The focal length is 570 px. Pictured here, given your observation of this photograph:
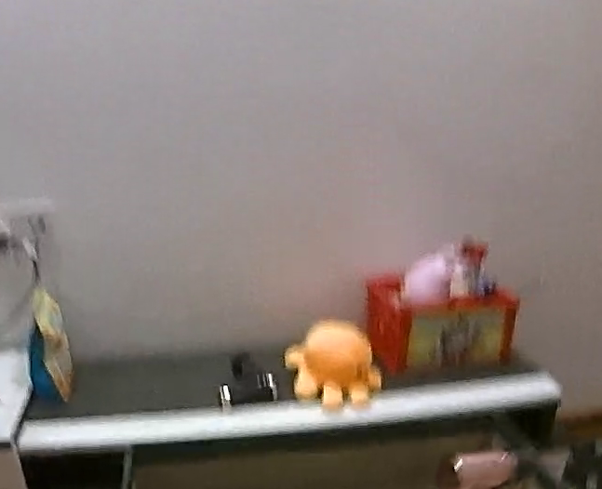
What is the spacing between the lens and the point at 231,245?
1312 millimetres

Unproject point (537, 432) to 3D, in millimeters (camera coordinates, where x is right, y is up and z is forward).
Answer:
(564, -399, 1198)

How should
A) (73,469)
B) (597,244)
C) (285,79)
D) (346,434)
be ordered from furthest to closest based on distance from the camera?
(597,244) → (285,79) → (73,469) → (346,434)

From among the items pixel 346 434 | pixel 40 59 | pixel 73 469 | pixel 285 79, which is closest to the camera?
pixel 346 434

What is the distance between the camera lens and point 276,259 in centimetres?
134.6

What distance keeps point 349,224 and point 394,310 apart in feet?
0.80

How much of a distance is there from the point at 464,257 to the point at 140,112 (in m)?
0.85

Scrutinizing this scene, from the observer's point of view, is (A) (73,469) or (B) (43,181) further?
(B) (43,181)

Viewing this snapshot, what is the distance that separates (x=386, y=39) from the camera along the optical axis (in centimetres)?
129.5

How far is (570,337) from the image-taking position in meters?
1.62

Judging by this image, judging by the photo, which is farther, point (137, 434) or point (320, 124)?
point (320, 124)

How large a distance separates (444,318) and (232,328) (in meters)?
0.50

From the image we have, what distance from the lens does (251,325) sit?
1.37 m

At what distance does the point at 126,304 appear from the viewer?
1284mm

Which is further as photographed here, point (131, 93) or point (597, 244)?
point (597, 244)

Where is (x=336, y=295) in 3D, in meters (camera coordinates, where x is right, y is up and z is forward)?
(0.087, -0.121, 1.401)

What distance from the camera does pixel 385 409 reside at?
1.09 m

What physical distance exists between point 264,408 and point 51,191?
2.174 ft

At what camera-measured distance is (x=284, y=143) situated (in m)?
1.29

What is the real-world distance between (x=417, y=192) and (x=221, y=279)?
52.2cm

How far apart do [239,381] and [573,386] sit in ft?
3.75

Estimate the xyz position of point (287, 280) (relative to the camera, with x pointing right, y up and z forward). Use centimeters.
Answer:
(-3.3, -8.4, 136.2)

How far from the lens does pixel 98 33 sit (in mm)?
1138
